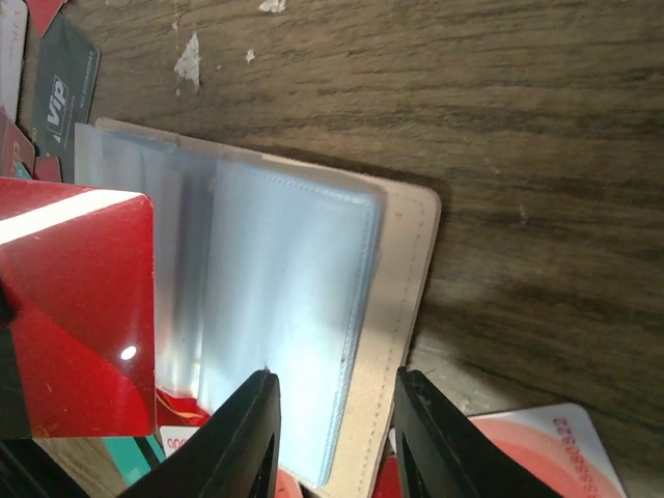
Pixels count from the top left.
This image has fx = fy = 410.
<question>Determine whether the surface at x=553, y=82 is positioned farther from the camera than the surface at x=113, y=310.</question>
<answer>no</answer>
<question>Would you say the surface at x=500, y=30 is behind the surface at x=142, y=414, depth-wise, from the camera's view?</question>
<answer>no</answer>
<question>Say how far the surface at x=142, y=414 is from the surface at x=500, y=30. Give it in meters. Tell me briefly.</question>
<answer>As the crow flies, the surface at x=142, y=414 to the surface at x=500, y=30 is 0.144 m.</answer>
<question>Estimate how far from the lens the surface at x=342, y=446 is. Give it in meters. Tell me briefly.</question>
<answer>Measured from the camera, the surface at x=342, y=446 is 0.125 m away.</answer>
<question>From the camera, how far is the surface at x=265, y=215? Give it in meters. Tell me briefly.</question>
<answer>The estimated depth of the surface at x=265, y=215 from the camera is 0.123 m.</answer>
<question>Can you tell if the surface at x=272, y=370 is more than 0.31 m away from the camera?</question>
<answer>no</answer>
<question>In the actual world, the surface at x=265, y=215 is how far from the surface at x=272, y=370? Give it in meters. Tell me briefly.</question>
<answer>The estimated distance from the surface at x=272, y=370 to the surface at x=265, y=215 is 0.051 m.</answer>
